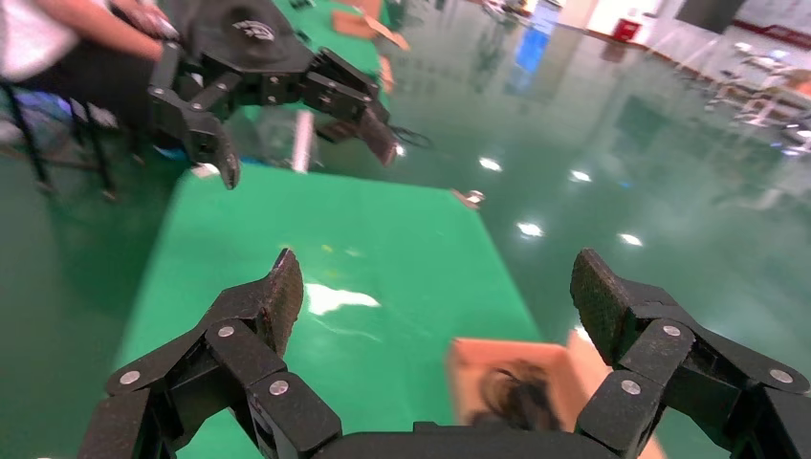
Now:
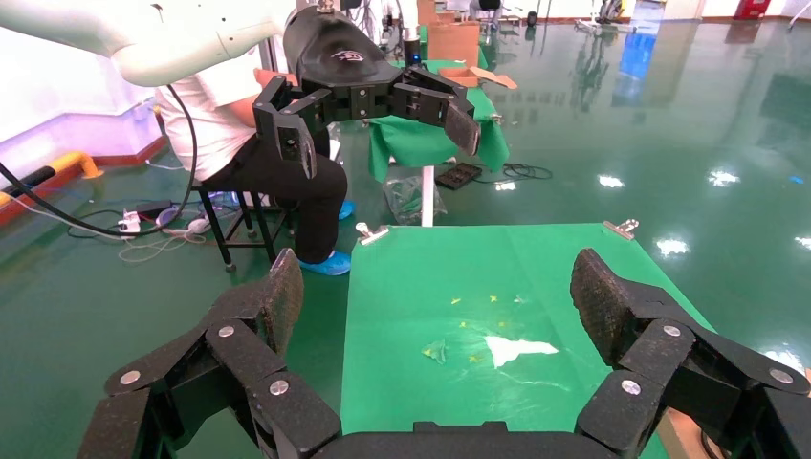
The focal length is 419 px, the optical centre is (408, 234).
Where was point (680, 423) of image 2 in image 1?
[465, 374]
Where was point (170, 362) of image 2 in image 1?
on the gripper
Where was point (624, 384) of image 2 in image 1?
on the gripper
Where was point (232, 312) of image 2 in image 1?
on the gripper
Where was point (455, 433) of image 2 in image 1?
on the gripper
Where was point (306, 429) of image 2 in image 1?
on the gripper
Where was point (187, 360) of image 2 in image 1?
on the gripper
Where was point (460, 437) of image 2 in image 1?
on the gripper
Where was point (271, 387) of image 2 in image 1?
on the gripper
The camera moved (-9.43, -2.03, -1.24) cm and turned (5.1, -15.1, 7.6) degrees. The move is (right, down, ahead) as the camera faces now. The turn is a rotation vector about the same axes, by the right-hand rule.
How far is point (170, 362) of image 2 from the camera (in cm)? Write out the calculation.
Same point in image 1: it moves with the camera, so can't triangulate
Estimated depth ≈ 9.0 cm
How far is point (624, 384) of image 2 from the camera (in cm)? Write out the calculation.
Same point in image 1: it moves with the camera, so can't triangulate
Estimated depth ≈ 8.0 cm
